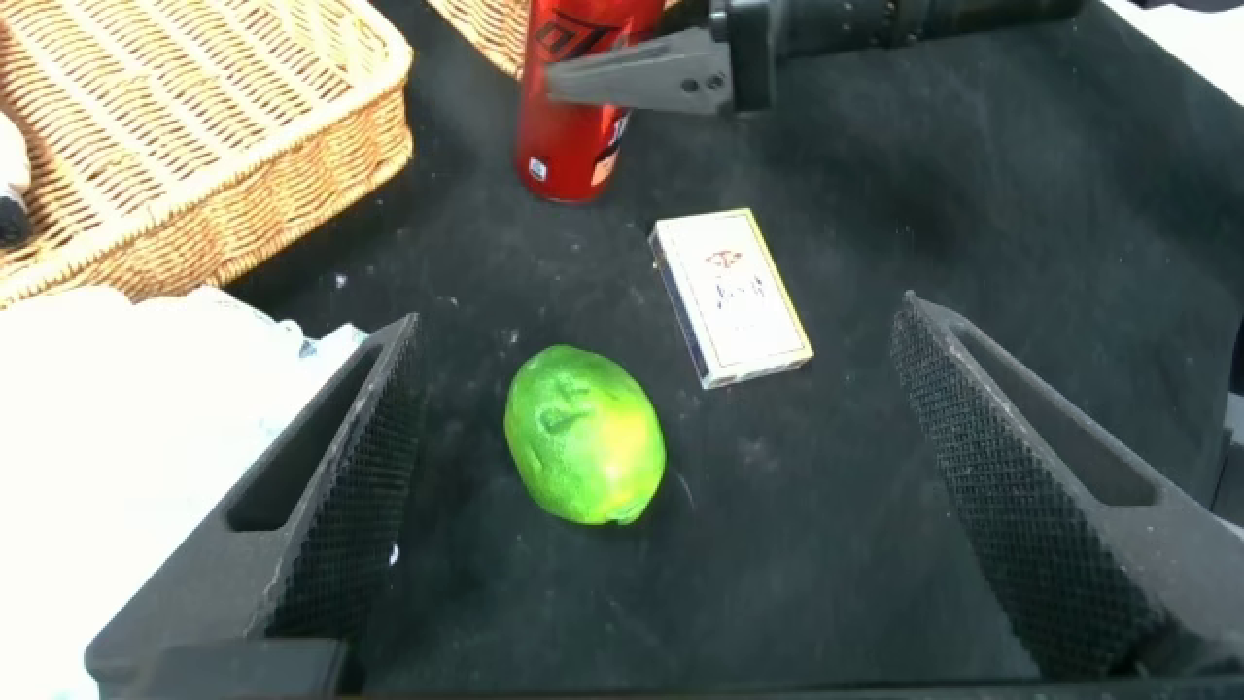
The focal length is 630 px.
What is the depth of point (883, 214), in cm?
42.0
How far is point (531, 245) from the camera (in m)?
0.348
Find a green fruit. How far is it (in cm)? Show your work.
Position in the image: (584, 436)
Endpoints: (585, 350), (585, 524)
Size in the image = 524 − 350 = 174 px
Actual size ≈ 7.3 cm
Depth = focal length × actual size / size in the image = 630 × 7.3 / 174 = 26.4 cm
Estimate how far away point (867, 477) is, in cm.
33.7
